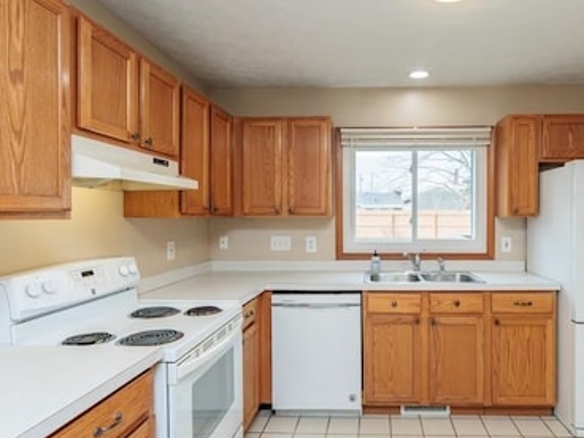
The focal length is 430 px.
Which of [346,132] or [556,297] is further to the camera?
[346,132]

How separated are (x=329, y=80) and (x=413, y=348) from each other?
2.07 meters

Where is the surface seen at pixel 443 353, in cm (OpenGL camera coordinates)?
(103, -91, -277)

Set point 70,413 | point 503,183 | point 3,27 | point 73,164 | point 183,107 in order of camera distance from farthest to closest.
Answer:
point 503,183
point 183,107
point 73,164
point 3,27
point 70,413

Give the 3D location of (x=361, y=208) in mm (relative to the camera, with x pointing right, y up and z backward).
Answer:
(603, 83, -3570)

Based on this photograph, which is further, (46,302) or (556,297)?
(556,297)

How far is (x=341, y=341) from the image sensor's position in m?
2.90

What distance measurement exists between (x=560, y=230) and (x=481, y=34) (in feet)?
4.41

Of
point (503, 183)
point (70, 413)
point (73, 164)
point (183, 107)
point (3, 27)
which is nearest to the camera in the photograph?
point (70, 413)

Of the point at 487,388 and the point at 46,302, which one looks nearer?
the point at 46,302

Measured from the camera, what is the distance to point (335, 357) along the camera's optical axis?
2904 mm

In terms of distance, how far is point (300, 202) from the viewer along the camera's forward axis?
10.9ft

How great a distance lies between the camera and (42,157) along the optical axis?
153cm

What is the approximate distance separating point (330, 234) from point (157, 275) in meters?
1.34

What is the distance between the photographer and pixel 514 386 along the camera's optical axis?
267cm

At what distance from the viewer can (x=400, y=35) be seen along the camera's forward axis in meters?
2.44

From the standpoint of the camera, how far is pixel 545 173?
9.37ft

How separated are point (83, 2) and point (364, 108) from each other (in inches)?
79.4

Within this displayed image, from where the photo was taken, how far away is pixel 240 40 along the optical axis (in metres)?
2.67

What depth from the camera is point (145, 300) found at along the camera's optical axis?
249 centimetres

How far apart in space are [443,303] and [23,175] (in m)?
2.35

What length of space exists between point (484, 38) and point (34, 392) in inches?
103

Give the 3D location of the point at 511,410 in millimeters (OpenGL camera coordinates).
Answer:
(1506, -1308, -2723)
